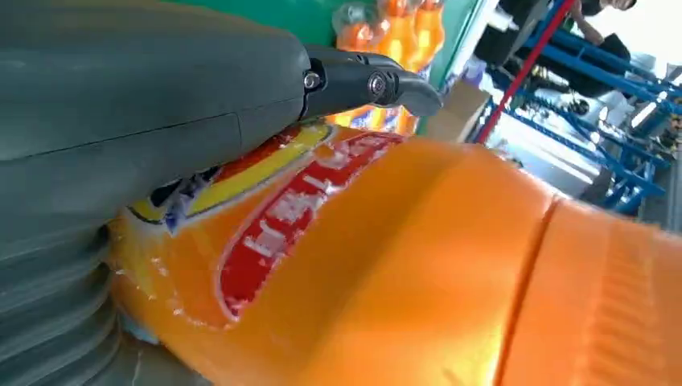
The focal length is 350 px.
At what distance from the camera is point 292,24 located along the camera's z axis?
0.340 meters

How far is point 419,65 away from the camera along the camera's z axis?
524 mm

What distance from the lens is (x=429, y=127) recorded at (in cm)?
106.3
